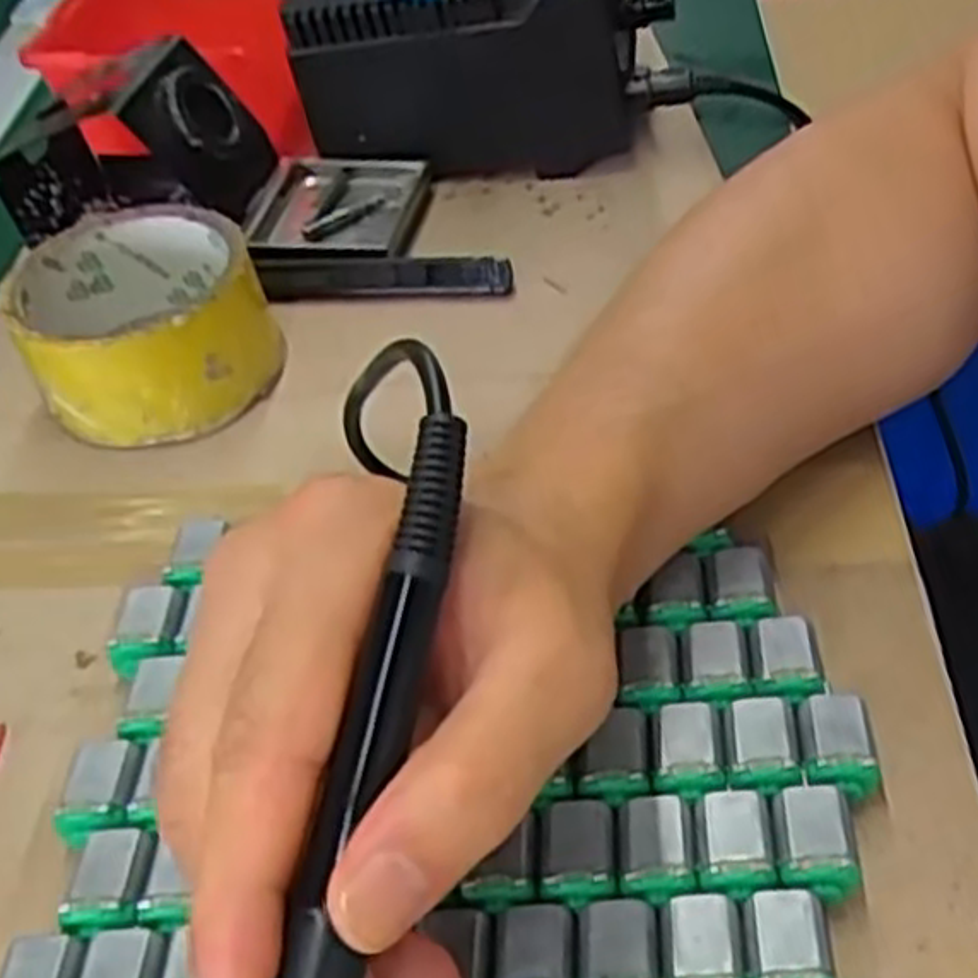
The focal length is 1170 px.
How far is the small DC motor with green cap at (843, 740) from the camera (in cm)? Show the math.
Edges: (830, 692), (854, 800)
Actual size ≈ 2.9 cm
Size in pixels = sqrt((854 - 830)^2 + (800 - 692)^2) = 111 px
Distance = focal length * actual size / size in pixels = 1170 * 2.9 / 111 = 30.6 cm
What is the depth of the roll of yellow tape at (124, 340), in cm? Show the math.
Edges: (35, 384), (256, 270)
Actual size ≈ 9.1 cm
Size in pixels = sqrt((256 - 35)^2 + (384 - 270)^2) = 249 px
Distance = focal length * actual size / size in pixels = 1170 * 9.1 / 249 = 42.8 cm
